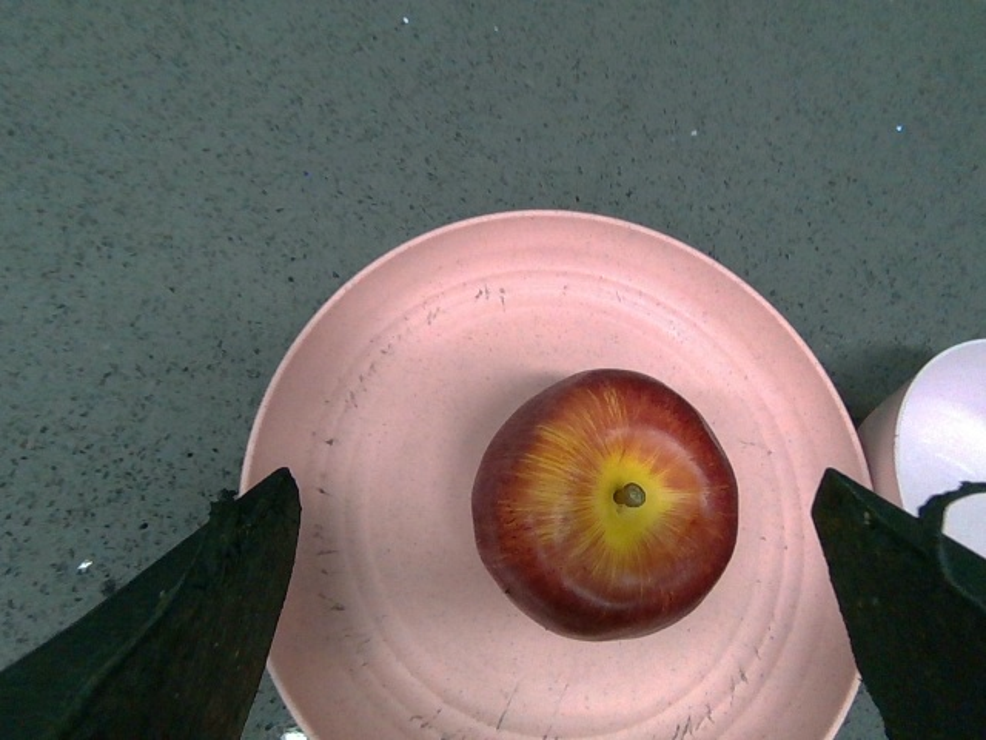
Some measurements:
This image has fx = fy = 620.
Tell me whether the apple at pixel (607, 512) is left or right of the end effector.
Right
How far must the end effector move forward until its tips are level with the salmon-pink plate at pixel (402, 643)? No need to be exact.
0.06 m
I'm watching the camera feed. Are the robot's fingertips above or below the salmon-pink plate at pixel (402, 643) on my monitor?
Above
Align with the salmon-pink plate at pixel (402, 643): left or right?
Left
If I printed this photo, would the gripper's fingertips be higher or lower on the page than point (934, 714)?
Higher
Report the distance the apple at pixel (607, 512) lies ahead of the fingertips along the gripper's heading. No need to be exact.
0.05 m
